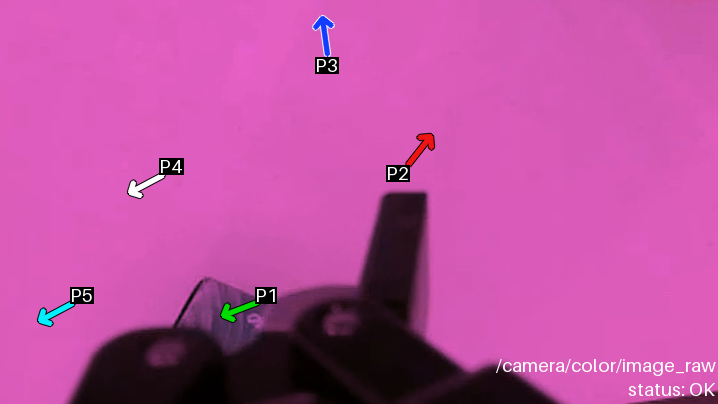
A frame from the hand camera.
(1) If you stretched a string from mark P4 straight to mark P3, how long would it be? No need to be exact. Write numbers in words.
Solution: Sixteen centimetres
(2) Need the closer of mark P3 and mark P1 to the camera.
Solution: Mark P3
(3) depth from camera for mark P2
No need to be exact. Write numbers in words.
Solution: Fifty-two centimetres
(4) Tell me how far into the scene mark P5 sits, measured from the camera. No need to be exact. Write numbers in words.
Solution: Sixty-four centimetres
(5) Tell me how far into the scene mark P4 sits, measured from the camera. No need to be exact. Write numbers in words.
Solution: Fifty-seven centimetres
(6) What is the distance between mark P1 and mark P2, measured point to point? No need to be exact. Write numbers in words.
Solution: Sixteen centimetres
